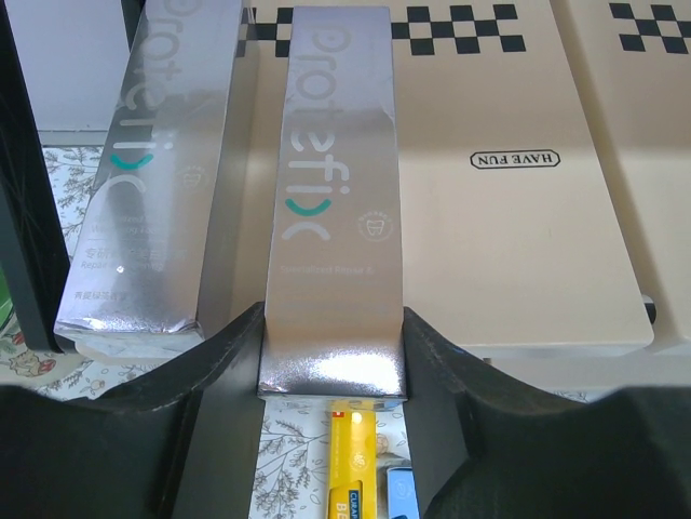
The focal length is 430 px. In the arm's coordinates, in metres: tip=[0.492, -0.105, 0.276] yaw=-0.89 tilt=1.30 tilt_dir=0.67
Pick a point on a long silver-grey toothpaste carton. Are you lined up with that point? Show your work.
Long silver-grey toothpaste carton: at (335, 289)
Where the gripper would land if it went straight down: (333, 314)
Offset right in the picture ~ 0.001 m
Offset up in the picture ~ 0.001 m
Picture right, in the arm's axes = (cos(yaw), sin(yaw)) = (cos(-0.89), sin(-0.89)) = (0.629, -0.777)
Picture up, in the arm's axes = (-sin(yaw), cos(yaw)) = (0.777, 0.629)
Move = offset right * picture right + offset up * picture up = 0.001 * (0.629, -0.777) + 0.001 * (0.777, 0.629) = (0.001, 0.000) m
New position = tip + move = (0.492, -0.105) + (0.001, 0.000) = (0.493, -0.105) m
Distance to move = sqrt(0.001**2 + 0.000**2) = 0.001 m
Lined up (within 0.02 m)? 0.001 < 0.02, so yes
